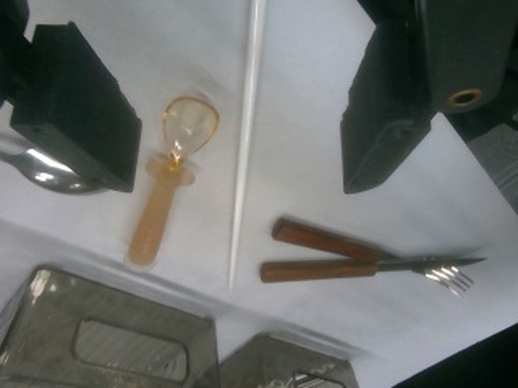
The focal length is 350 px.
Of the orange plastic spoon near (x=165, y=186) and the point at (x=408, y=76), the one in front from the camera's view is the point at (x=408, y=76).
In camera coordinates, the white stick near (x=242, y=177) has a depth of 0.219 m.
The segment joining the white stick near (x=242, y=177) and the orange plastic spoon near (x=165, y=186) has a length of 0.046 m.
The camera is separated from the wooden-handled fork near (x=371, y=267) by 0.286 m.
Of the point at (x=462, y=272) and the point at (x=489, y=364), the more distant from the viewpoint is the point at (x=489, y=364).
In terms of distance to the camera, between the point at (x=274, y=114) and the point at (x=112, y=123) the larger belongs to the point at (x=274, y=114).
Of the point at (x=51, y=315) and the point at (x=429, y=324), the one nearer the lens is the point at (x=51, y=315).
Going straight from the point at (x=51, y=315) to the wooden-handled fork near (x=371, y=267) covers 0.230 m.
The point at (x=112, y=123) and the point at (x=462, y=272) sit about 0.346 m from each other.
